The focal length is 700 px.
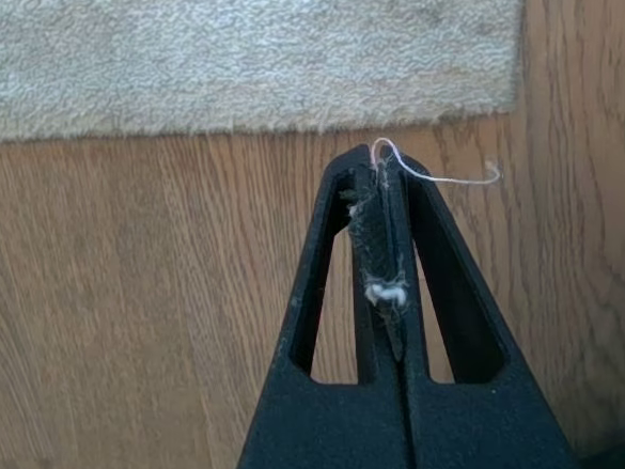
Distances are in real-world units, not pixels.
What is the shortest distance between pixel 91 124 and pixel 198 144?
6.9 cm

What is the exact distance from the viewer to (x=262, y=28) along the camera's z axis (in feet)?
1.321

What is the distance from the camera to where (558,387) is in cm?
53.5

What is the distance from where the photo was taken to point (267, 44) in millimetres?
405

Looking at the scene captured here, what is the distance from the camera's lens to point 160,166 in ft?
1.531

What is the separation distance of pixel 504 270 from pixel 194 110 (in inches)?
9.47

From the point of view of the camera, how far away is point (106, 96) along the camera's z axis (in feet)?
1.427

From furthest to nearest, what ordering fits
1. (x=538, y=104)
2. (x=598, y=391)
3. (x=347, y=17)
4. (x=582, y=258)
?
(x=598, y=391), (x=582, y=258), (x=538, y=104), (x=347, y=17)

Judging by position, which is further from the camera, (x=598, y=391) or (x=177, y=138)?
(x=598, y=391)

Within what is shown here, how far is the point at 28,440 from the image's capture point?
58.4 cm

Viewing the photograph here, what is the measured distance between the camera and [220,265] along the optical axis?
0.499 meters

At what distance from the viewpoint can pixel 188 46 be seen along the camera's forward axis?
41.5 cm

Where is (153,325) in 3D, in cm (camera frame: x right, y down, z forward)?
(-11.9, 6.8, 52.5)

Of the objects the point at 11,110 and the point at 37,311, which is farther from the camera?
the point at 37,311

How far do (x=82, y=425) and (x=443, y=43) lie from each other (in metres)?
0.412

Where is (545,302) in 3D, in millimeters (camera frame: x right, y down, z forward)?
(167, 49, 502)

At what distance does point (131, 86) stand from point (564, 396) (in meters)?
0.390

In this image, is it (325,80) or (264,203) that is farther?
(264,203)

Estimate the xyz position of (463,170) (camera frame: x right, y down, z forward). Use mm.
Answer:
(100, -43, 462)

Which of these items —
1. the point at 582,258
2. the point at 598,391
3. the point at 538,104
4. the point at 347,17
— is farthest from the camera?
the point at 598,391

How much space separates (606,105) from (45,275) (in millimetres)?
404

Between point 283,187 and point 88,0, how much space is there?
0.554ft

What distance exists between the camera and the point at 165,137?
1.500 feet
